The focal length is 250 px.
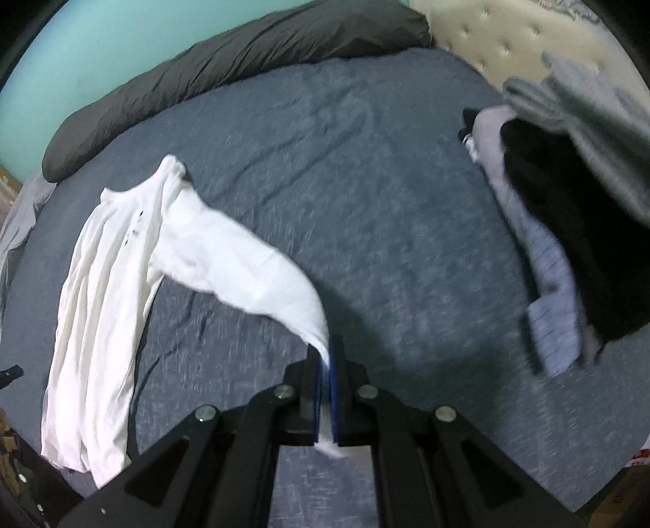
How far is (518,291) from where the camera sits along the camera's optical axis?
0.780 ft

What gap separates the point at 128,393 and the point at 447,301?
42.4cm

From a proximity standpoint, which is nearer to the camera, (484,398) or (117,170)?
(484,398)

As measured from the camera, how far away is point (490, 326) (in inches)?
8.93

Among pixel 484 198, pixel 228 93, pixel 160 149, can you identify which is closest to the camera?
pixel 484 198

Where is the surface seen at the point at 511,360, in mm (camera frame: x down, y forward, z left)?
(92, 202, -203)

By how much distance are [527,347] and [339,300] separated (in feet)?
0.744

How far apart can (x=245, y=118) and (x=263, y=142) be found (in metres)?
0.144

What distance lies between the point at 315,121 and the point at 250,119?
16.3 cm

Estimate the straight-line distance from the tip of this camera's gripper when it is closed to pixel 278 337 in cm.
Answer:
14.3

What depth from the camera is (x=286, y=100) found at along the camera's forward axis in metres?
0.508

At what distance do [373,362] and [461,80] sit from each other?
0.811 metres

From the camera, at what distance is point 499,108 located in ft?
0.994

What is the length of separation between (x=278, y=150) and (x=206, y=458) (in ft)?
1.507

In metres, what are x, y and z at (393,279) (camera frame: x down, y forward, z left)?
(0.005, 0.266, -0.078)

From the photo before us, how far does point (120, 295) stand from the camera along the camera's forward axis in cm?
30.3

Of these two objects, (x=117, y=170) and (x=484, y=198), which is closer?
(x=484, y=198)

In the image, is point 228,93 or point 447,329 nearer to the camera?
point 447,329

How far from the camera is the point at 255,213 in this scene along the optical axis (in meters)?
0.347

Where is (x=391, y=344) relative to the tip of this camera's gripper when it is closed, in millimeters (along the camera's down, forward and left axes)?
(33, 106, -67)

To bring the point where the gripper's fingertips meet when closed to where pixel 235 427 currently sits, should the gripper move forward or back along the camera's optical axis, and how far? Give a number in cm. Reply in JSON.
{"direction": "back", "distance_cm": 6.6}

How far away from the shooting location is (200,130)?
0.501 metres

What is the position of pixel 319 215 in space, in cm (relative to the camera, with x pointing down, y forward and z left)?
(-7.8, 32.8, 0.4)

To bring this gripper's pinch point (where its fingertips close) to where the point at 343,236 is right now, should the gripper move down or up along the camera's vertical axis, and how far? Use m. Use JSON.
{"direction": "up", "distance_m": 0.083}

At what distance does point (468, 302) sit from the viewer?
0.806ft

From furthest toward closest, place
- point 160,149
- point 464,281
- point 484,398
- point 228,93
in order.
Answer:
1. point 228,93
2. point 160,149
3. point 464,281
4. point 484,398

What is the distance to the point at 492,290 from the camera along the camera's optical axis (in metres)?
0.246
